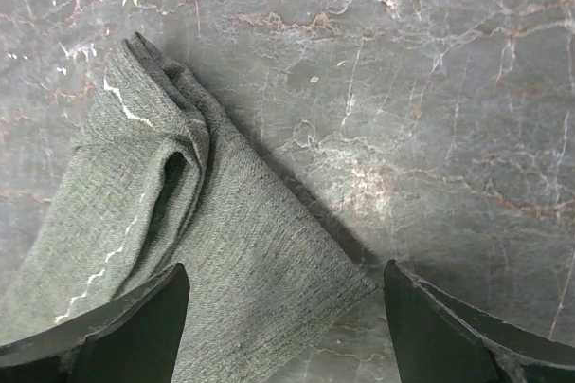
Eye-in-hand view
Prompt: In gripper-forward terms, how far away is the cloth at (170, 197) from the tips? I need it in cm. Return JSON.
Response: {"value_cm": 4.8}

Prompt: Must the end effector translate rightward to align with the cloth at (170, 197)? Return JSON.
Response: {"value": false}

